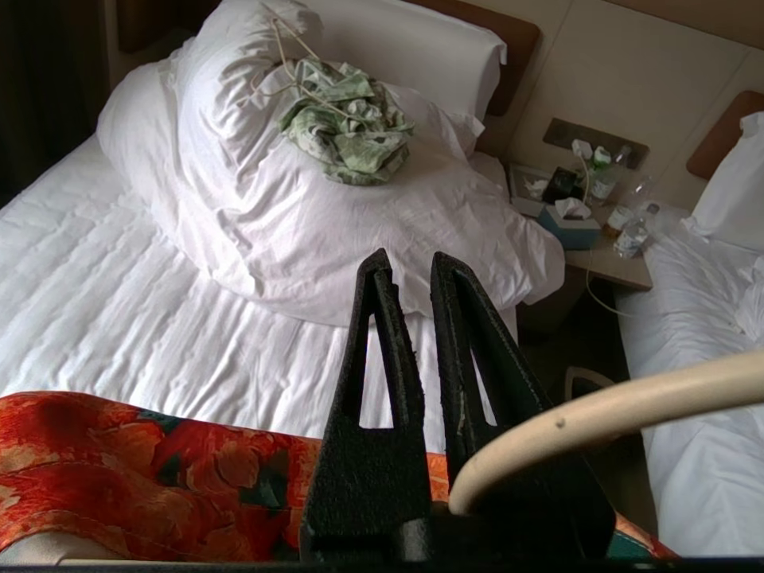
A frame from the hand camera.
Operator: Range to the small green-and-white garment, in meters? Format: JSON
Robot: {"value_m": 0.979}
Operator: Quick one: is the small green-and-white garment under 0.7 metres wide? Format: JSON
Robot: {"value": true}
